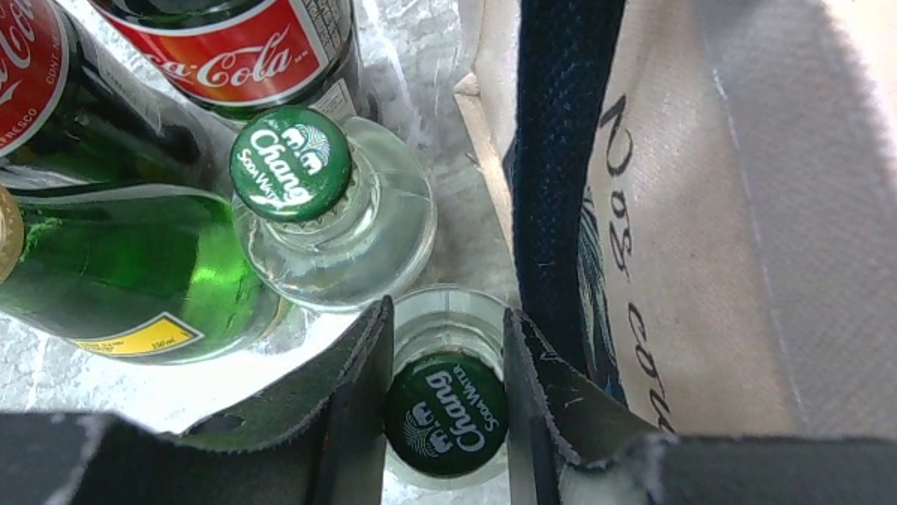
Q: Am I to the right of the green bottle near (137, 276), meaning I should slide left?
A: Yes.
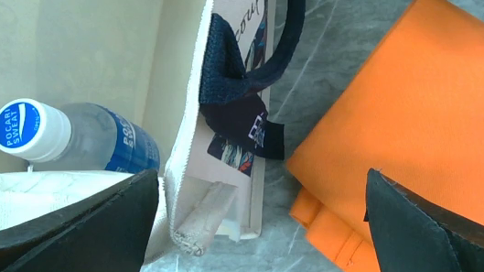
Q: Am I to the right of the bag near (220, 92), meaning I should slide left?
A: Yes.
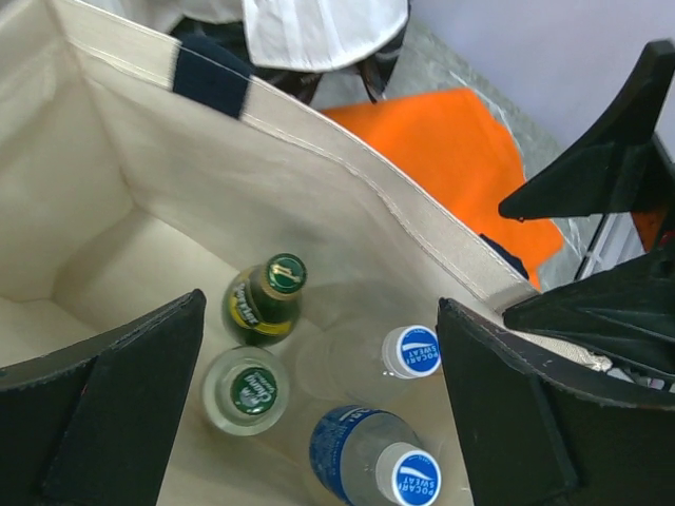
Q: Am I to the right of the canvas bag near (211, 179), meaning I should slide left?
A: Yes.
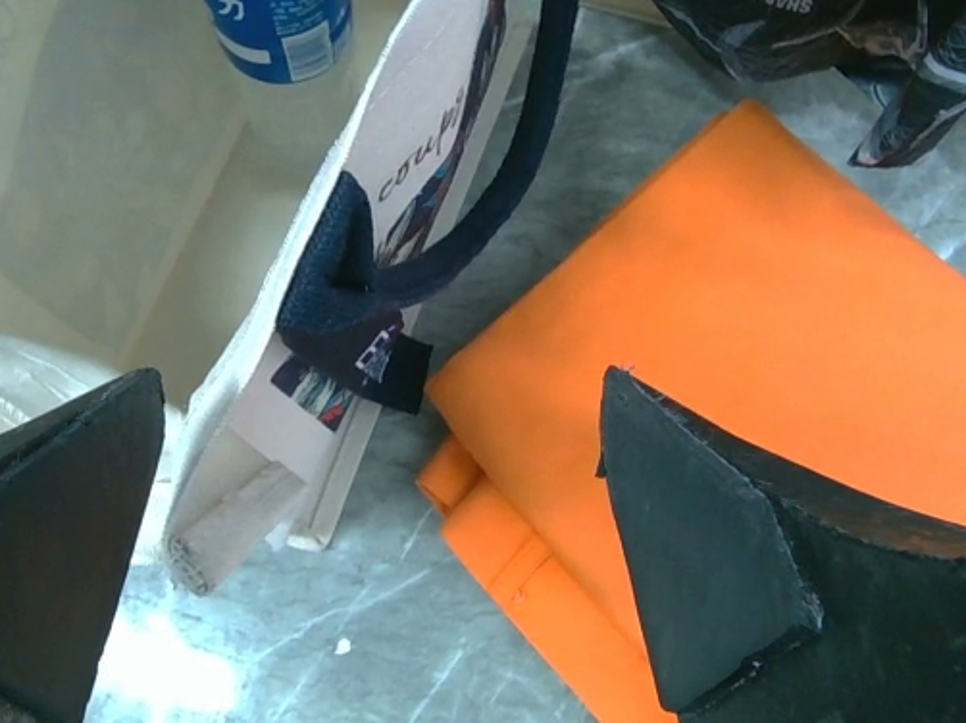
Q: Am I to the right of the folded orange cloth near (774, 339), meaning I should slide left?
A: No.
